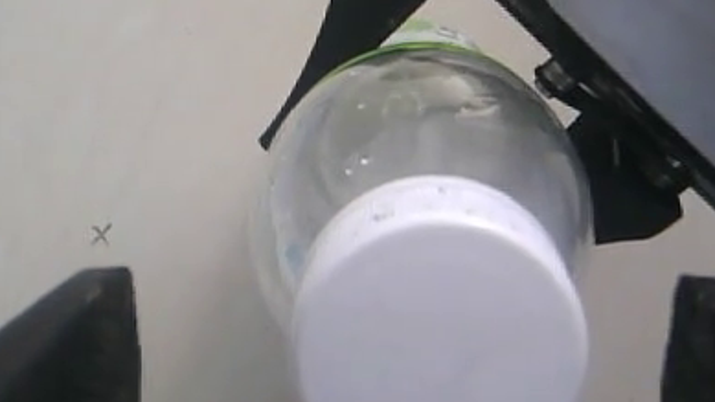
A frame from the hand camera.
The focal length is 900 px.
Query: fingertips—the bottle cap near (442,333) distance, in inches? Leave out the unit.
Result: 0.6
